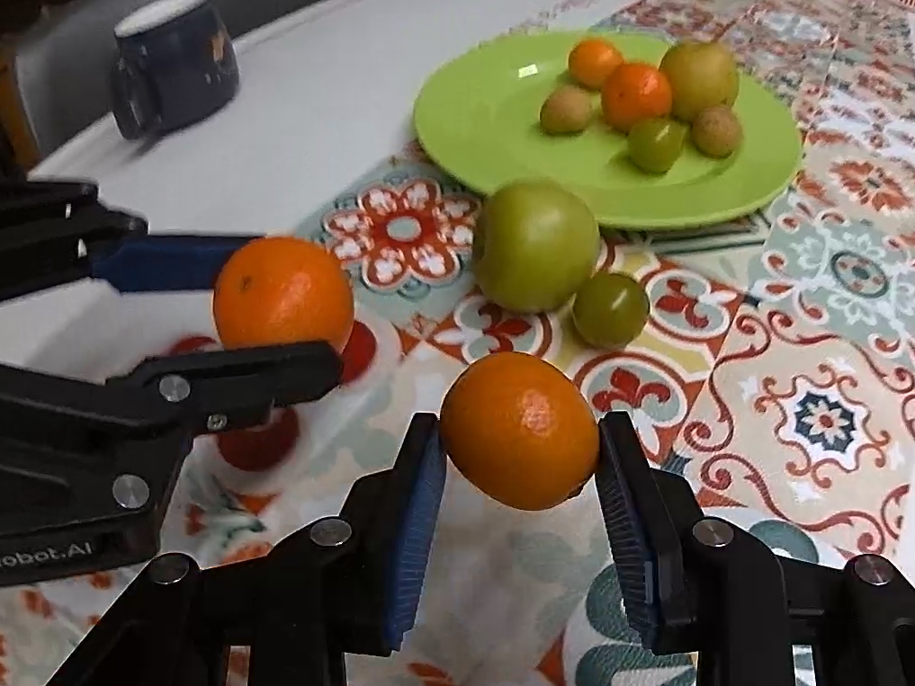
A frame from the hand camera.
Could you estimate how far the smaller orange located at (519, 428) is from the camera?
10.3 centimetres.
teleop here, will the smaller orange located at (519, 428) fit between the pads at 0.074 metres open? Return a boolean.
True
